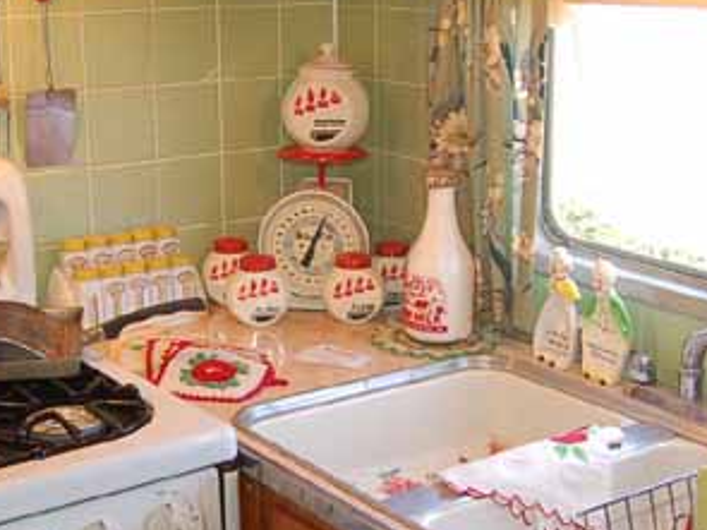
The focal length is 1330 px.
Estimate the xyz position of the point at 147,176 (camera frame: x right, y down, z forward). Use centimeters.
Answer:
(-37, -16, 236)

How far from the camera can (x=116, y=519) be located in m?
1.71

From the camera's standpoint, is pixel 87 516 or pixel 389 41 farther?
pixel 389 41

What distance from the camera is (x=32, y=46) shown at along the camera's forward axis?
2195 mm

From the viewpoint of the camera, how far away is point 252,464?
1.80 meters

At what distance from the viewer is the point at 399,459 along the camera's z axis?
6.65ft

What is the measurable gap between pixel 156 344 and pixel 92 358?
11 centimetres

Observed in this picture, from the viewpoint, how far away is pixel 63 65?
2232 millimetres

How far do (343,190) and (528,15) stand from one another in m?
0.58

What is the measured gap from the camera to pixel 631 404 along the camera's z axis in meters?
1.88

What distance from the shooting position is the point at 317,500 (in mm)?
1665

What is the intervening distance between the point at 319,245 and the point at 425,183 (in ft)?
0.72

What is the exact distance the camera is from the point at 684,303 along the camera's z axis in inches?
74.4

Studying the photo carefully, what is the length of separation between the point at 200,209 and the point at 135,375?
0.48m

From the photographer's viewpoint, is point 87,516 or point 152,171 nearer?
point 87,516

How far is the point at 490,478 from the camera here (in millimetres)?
1693

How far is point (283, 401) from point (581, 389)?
17.2 inches

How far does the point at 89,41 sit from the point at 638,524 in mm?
1213

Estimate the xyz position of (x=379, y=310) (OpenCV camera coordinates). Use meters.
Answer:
(0.05, 0.08, 2.32)

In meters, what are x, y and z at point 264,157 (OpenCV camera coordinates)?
(-0.17, -0.20, 2.49)

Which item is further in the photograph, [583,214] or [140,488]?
[583,214]
